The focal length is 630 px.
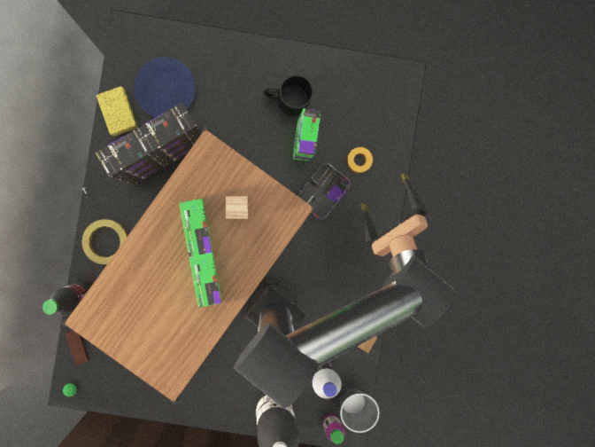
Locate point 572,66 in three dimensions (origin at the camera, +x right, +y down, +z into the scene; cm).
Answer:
(96.1, -54.7, 226.1)

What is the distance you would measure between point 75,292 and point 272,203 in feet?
1.706

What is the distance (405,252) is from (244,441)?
3.684 feet

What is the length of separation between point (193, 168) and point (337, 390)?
1.991 ft

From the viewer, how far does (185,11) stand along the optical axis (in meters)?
2.153

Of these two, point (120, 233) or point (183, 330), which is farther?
point (120, 233)

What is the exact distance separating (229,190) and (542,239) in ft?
4.656

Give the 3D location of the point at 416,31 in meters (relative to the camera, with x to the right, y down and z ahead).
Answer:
(0.413, -0.668, 2.217)

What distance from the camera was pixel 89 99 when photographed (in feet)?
6.508

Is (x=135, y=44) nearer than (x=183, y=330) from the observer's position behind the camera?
No

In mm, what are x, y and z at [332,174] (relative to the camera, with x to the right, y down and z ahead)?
(86, -122, 1567)

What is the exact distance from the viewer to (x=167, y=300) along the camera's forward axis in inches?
48.38

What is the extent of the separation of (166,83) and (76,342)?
66.9 cm

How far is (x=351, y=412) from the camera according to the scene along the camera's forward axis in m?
1.569

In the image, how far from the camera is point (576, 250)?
2260mm

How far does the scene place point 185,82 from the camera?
1.532 meters

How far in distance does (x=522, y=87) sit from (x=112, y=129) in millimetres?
1466

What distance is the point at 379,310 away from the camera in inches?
42.78

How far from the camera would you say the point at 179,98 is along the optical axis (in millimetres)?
1536

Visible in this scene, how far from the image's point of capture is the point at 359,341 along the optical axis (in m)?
1.059
